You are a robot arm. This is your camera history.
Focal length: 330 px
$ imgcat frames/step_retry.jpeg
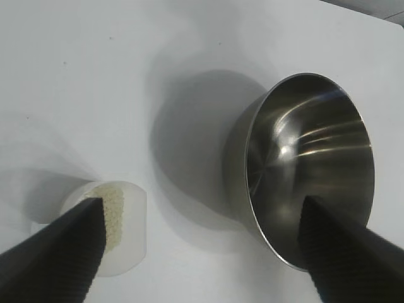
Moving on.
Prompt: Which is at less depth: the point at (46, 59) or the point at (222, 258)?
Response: The point at (46, 59)

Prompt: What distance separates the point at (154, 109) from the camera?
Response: 38.4cm

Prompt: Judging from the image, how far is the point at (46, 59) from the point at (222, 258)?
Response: 30.2cm

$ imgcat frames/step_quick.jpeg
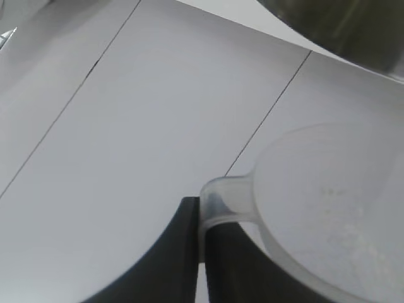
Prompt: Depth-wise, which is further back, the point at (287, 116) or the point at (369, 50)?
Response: The point at (287, 116)

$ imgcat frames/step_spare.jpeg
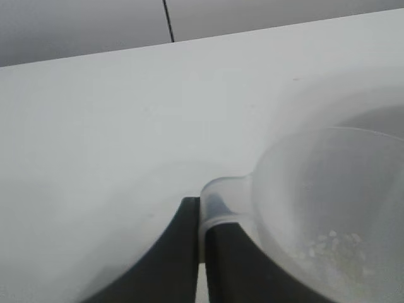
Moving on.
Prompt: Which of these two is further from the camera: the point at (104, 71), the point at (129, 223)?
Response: The point at (104, 71)

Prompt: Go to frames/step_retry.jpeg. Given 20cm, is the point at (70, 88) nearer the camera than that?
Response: No

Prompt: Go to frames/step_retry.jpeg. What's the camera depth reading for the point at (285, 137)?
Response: 43.7cm

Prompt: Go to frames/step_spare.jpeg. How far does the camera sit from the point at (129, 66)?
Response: 36.2cm

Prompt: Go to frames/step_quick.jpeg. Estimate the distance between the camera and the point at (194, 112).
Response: 54.9cm

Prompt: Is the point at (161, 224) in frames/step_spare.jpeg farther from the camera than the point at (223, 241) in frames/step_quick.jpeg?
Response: Yes

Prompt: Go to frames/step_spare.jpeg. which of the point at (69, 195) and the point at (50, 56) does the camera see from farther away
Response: The point at (50, 56)

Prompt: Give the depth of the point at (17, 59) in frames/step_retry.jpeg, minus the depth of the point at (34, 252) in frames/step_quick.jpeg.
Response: -27.5cm

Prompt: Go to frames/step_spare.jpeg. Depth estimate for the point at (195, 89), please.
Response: 32.1cm

